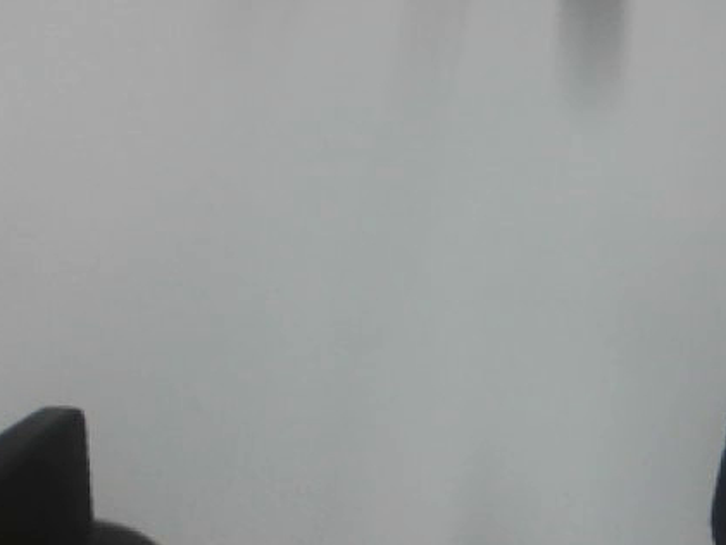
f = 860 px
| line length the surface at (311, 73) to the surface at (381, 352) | 0.148 metres |
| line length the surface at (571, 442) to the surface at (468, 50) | 0.197 metres |
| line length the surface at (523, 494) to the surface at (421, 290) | 0.093 metres |
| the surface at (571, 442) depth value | 0.341 metres |
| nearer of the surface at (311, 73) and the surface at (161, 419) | the surface at (161, 419) |
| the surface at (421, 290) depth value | 0.370 metres |
